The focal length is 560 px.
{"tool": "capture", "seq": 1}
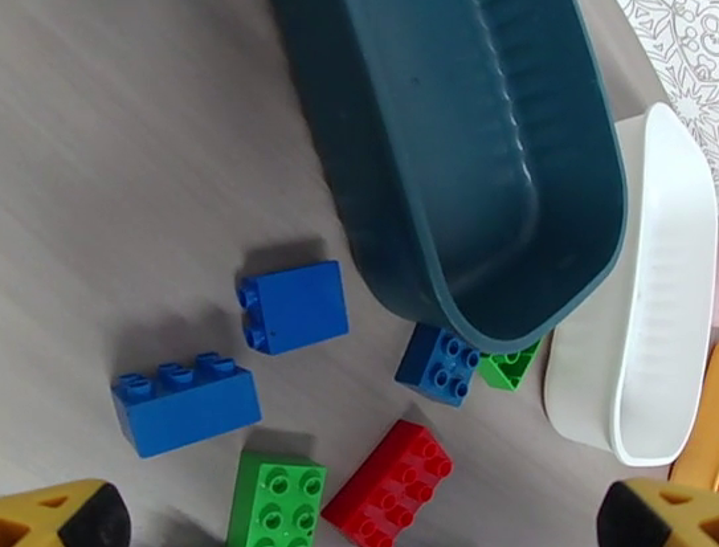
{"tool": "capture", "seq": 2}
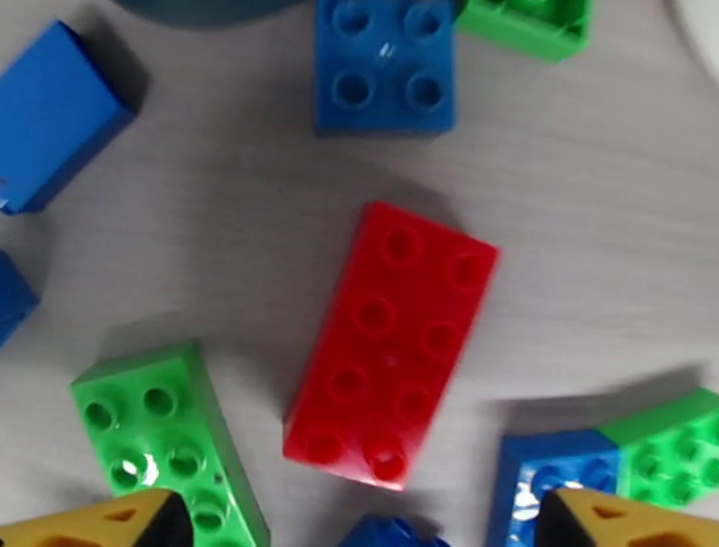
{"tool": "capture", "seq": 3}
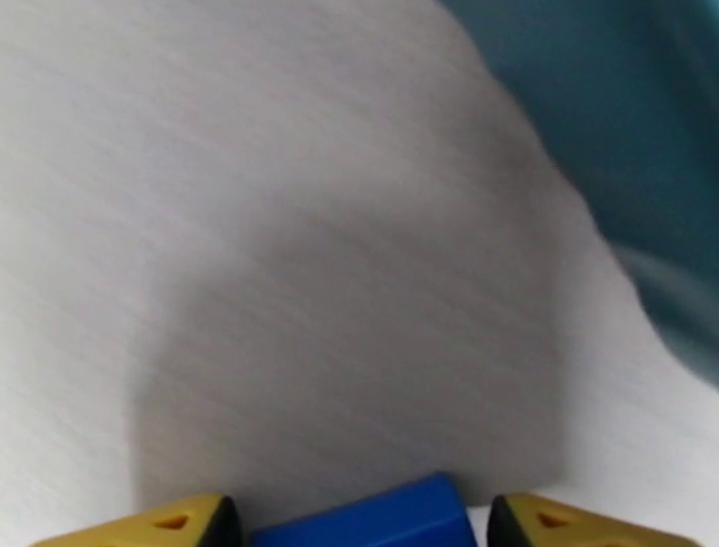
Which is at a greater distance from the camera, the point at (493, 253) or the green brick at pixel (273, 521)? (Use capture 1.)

The point at (493, 253)

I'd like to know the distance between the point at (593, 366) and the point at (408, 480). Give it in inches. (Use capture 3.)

About 1.6 inches

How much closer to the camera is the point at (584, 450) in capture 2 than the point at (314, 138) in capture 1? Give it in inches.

4.2 inches

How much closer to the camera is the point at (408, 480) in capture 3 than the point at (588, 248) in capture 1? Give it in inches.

7.7 inches

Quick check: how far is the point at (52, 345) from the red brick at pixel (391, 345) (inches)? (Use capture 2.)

About 3.5 inches

